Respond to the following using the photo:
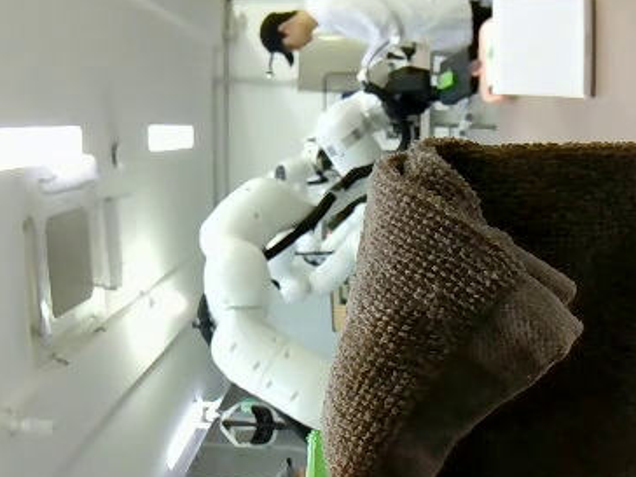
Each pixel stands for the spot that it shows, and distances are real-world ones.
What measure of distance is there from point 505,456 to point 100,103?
3.67 meters

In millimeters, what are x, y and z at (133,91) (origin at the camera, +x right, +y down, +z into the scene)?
(-1195, -961, 3964)

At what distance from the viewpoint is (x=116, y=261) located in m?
3.70

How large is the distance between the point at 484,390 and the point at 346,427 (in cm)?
2.4

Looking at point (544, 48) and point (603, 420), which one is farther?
point (544, 48)

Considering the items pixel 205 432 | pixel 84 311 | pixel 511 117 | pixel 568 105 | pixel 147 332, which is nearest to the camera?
pixel 568 105

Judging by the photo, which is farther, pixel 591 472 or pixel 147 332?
pixel 147 332

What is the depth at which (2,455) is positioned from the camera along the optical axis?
234.5 cm

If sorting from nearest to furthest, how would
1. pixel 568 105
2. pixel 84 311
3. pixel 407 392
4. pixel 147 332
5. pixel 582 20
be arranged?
pixel 407 392 < pixel 582 20 < pixel 568 105 < pixel 84 311 < pixel 147 332

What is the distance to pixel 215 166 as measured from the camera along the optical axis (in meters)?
5.86

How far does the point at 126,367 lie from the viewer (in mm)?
3813

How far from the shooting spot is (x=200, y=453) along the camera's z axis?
4647mm

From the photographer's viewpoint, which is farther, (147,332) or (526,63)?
(147,332)

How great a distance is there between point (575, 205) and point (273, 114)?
5.77 m

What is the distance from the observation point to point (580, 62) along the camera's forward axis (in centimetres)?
58.7

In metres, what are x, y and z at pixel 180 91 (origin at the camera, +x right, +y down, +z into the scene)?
(-1.084, -1.167, 4.894)

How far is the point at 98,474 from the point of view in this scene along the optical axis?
3242 mm

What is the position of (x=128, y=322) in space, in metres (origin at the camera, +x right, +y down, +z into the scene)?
(-1.196, 0.518, 3.877)

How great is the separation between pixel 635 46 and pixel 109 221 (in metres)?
3.47

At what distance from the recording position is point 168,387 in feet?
14.65

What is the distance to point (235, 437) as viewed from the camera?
8.524 feet

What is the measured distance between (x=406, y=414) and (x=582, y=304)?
0.04m
